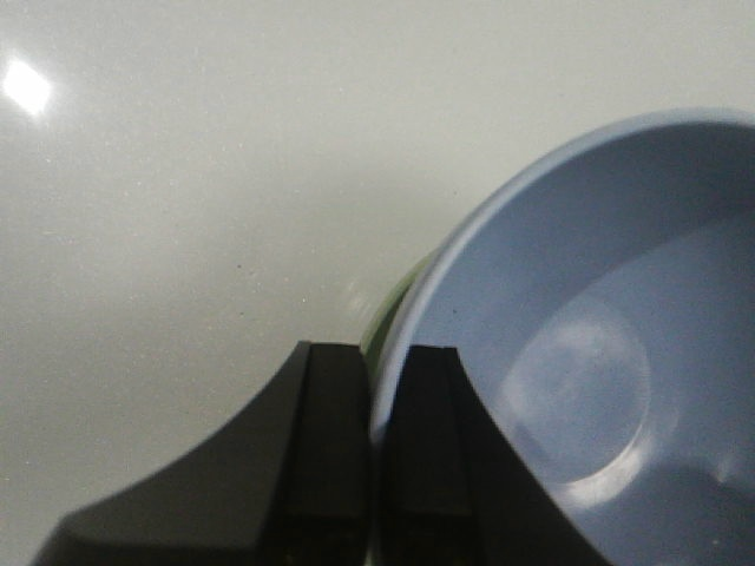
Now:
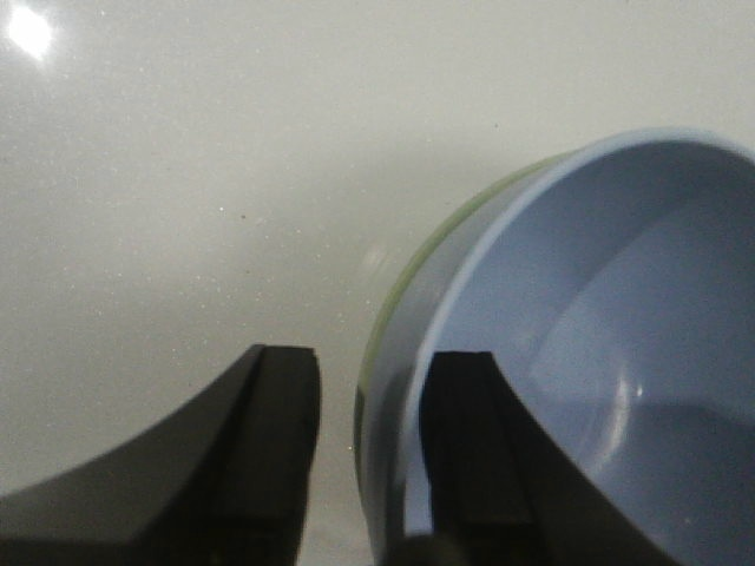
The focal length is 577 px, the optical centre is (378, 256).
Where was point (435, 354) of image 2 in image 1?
on the gripper
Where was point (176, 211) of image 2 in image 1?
[177, 262]
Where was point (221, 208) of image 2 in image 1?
[216, 259]
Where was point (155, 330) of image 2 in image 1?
[153, 365]
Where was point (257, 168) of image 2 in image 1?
[248, 226]
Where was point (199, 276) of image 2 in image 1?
[195, 318]
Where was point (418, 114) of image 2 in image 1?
[386, 184]
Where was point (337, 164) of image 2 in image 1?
[317, 224]
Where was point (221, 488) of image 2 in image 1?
on the gripper
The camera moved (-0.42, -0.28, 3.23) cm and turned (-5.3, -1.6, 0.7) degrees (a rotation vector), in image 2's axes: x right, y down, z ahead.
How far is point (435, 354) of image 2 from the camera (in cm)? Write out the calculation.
In image 1: it moves with the camera, so can't triangulate
Depth ~ 11.3 cm
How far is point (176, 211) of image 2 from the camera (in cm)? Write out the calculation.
In image 1: (177, 262)
Lens distortion: small
With the camera's turn undone = (177, 262) rotated by (5.3, 1.6, -0.7) degrees = (194, 211)
Disparity in x = 194 - 176 = 18 px
Pixels from centre = 194 - 378 = -184 px
Depth = (focal length * move right - pixels from centre * move ahead) / disparity = (577 * (-0.42) - (-184) * 3.23) / 18 = (-242.34 - (-594.32)) / 18 = 351.98 / 18 = 19.6 cm
